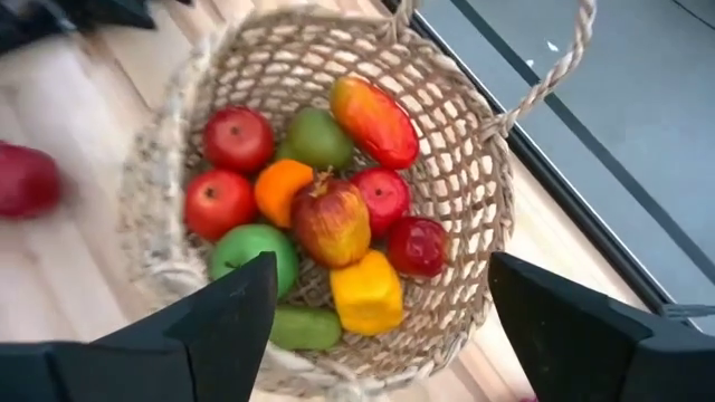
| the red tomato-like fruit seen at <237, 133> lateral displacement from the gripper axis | Left: 5.4 in. |
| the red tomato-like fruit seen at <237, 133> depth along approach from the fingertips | 11.2 in. |
